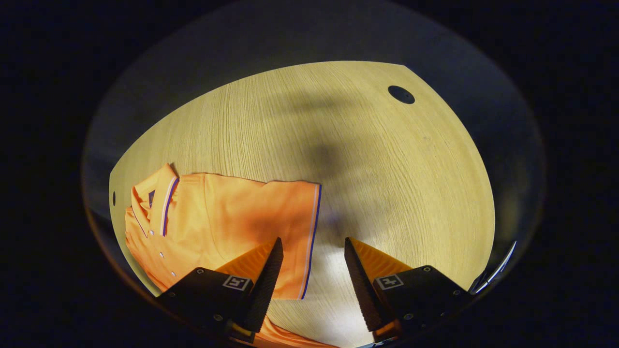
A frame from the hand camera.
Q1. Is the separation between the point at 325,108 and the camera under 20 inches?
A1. Yes

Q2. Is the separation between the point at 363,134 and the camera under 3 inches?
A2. No

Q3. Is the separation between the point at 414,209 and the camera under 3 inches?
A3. No

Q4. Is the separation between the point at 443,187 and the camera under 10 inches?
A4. Yes

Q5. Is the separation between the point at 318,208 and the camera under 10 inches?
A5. Yes

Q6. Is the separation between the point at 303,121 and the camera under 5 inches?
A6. No

